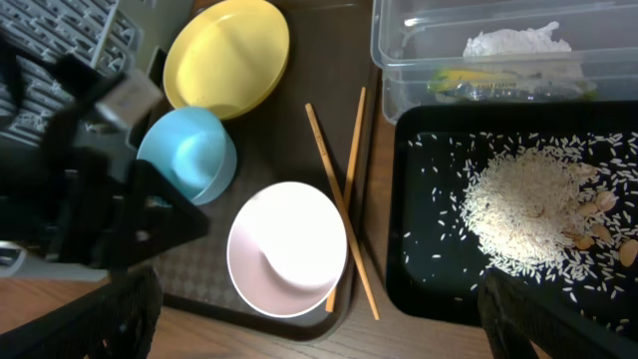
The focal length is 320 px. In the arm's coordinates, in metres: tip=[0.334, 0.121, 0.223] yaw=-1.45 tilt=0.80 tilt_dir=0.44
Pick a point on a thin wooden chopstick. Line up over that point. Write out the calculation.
Thin wooden chopstick: pixel (375, 313)
Where the gripper would land: (386, 290)
Gap right in the picture: about -0.014 m
Gap up in the picture: about -0.021 m
Picture right, in the arm's axes = (cos(yaw), sin(yaw)) = (cos(-1.45), sin(-1.45)) = (0.121, -0.993)
Picture up, in the arm's axes = (-sin(yaw), cos(yaw)) = (0.993, 0.121)
Move = gap right * picture right + gap up * picture up = -0.014 * (0.121, -0.993) + (-0.021) * (0.993, 0.121) = (-0.023, 0.011) m
New position = tip + move = (0.334, 0.121) + (-0.023, 0.011) = (0.311, 0.132) m
Distance to move = sqrt((-0.023)^2 + 0.011^2) = 0.025 m
Lined up before the move (within 0.02 m)? 0.025 >= 0.02, so no
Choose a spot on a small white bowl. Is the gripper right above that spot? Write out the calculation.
Small white bowl: pixel (286, 253)
Where the gripper would land: (386, 290)
Gap right in the picture: about -0.103 m
Gap up in the picture: about 0.035 m
Picture right, in the arm's axes = (cos(yaw), sin(yaw)) = (cos(-1.45), sin(-1.45)) = (0.121, -0.993)
Picture up, in the arm's axes = (-sin(yaw), cos(yaw)) = (0.993, 0.121)
Move = gap right * picture right + gap up * picture up = -0.103 * (0.121, -0.993) + 0.035 * (0.993, 0.121) = (0.022, 0.107) m
New position = tip + move = (0.334, 0.121) + (0.022, 0.107) = (0.356, 0.228) m
Distance to move = sqrt(0.022^2 + 0.107^2) = 0.109 m
Lined up (within 0.02 m)? 0.109 >= 0.02, so no
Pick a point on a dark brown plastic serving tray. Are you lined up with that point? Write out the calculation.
Dark brown plastic serving tray: pixel (331, 69)
Where the gripper would land: (386, 290)
Gap right in the picture: about -0.052 m
Gap up in the picture: about 0.248 m
Picture right, in the arm's axes = (cos(yaw), sin(yaw)) = (cos(-1.45), sin(-1.45)) = (0.121, -0.993)
Picture up, in the arm's axes = (-sin(yaw), cos(yaw)) = (0.993, 0.121)
Move = gap right * picture right + gap up * picture up = -0.052 * (0.121, -0.993) + 0.248 * (0.993, 0.121) = (0.240, 0.082) m
New position = tip + move = (0.334, 0.121) + (0.240, 0.082) = (0.574, 0.203) m
Distance to move = sqrt(0.240^2 + 0.082^2) = 0.254 m
Lined up (within 0.02 m)? 0.254 >= 0.02, so no
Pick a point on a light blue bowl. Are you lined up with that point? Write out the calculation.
Light blue bowl: pixel (186, 148)
Where the gripper would land: (386, 290)
Gap right in the picture: about -0.242 m
Gap up in the picture: about 0.168 m
Picture right, in the arm's axes = (cos(yaw), sin(yaw)) = (cos(-1.45), sin(-1.45)) = (0.121, -0.993)
Picture up, in the arm's axes = (-sin(yaw), cos(yaw)) = (0.993, 0.121)
Move = gap right * picture right + gap up * picture up = -0.242 * (0.121, -0.993) + 0.168 * (0.993, 0.121) = (0.138, 0.261) m
New position = tip + move = (0.334, 0.121) + (0.138, 0.261) = (0.472, 0.382) m
Distance to move = sqrt(0.138^2 + 0.261^2) = 0.295 m
Lined up (within 0.02 m)? 0.295 >= 0.02, so no
